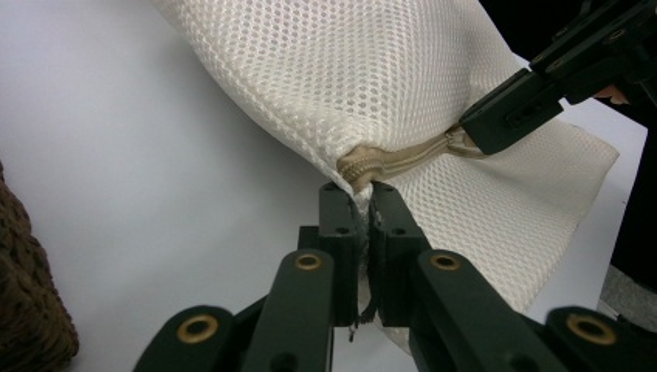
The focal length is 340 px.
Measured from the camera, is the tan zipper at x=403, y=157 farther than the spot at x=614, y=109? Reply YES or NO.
NO

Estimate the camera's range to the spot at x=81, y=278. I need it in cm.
12.3 cm

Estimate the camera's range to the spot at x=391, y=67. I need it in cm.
14.1 cm

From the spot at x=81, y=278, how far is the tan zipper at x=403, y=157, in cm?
13.5 cm

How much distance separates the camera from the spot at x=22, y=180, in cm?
14.1 cm

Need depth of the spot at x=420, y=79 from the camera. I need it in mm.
153 mm

